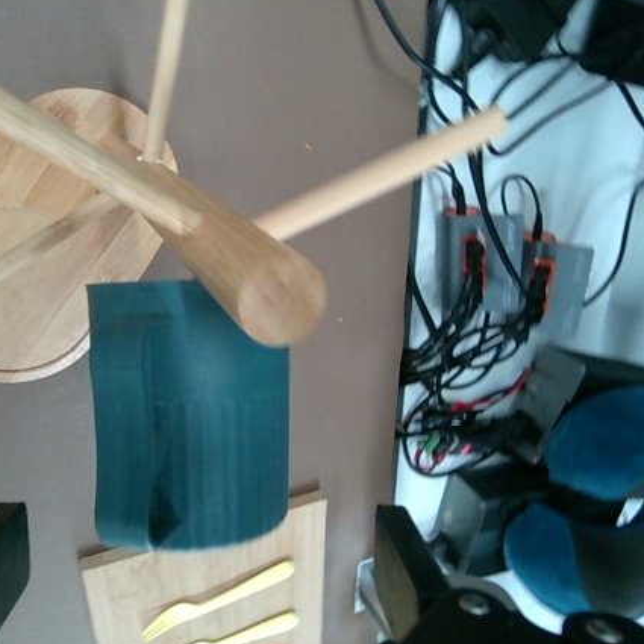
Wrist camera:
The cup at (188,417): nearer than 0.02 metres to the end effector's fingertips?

no

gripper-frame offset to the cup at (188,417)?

left 0.007 metres, up 0.025 metres, forward 0.040 metres

